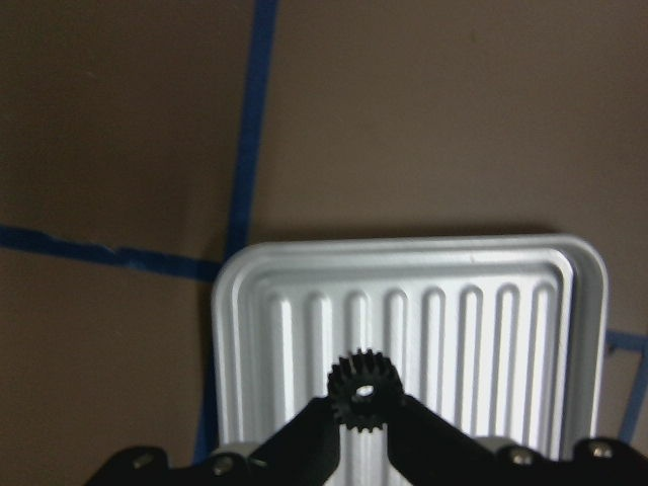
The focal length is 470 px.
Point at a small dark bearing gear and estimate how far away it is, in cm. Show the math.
Position in the image: (366, 387)
Edges: (354, 354), (376, 426)
Span in pixels = √((376 − 354)² + (426 − 354)²) = 75 px
Real span ≈ 2.0 cm
Distance = focal length × real span / span in pixels = 470 × 2.0 / 75 = 12.5 cm
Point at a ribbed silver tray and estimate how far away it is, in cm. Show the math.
Position in the image: (487, 324)
Edges: (215, 346), (601, 346)
Span in pixels = 601 − 215 = 386 px
Real span ≈ 20.0 cm
Distance = focal length × real span / span in pixels = 470 × 20.0 / 386 = 24.4 cm
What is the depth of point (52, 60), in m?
0.199
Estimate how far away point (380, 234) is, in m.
0.232
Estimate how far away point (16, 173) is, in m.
0.204
